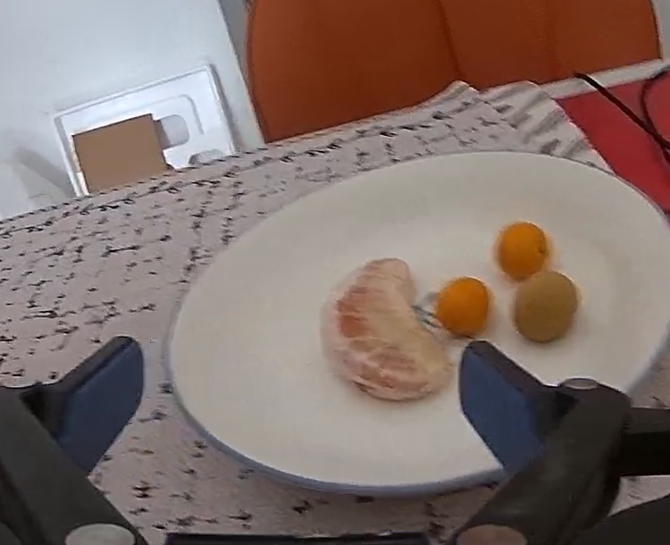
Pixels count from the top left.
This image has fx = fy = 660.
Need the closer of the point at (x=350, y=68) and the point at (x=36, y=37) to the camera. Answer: point at (x=350, y=68)
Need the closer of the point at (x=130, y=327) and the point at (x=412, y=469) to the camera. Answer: point at (x=412, y=469)
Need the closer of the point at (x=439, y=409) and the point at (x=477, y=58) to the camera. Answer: point at (x=439, y=409)
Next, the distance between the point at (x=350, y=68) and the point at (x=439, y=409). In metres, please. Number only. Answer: 0.533
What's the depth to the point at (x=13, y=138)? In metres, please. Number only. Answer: 1.720
